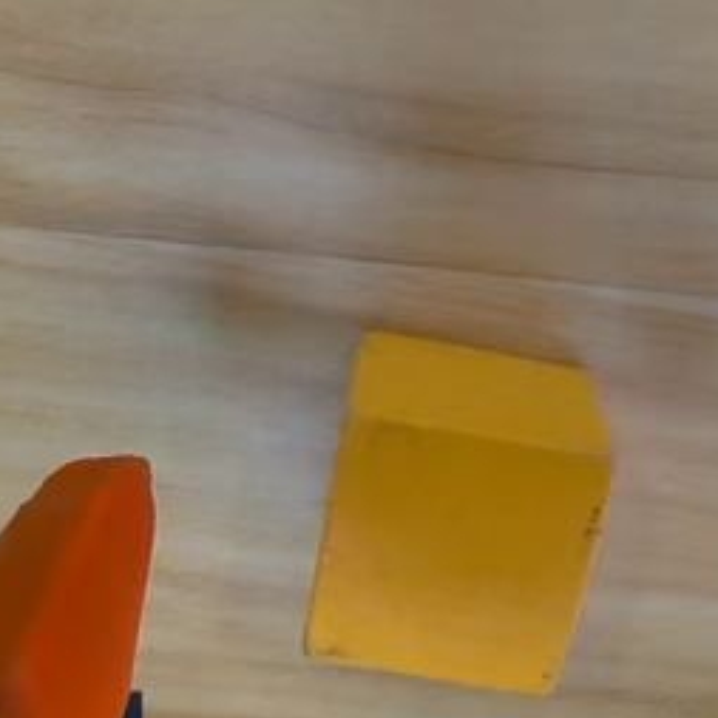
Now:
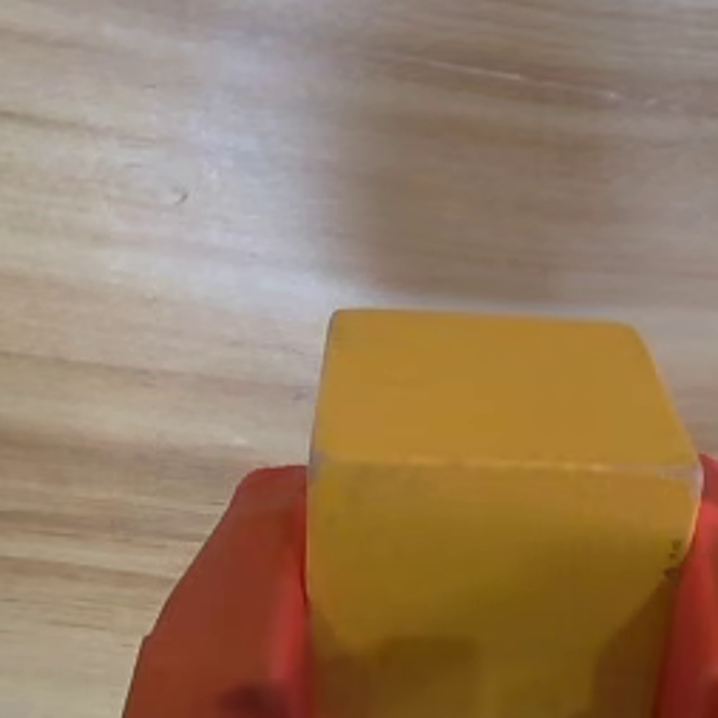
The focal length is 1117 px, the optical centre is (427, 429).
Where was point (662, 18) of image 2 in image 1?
out of view
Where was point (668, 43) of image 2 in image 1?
out of view
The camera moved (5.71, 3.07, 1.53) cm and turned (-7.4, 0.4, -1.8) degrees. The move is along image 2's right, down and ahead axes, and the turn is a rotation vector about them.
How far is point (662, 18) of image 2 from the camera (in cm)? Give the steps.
Match in image 1: out of view, so can't triangulate
Depth by eye ≈ 17.1 cm
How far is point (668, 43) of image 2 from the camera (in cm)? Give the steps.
Match in image 1: out of view, so can't triangulate
Depth by eye ≈ 17.3 cm
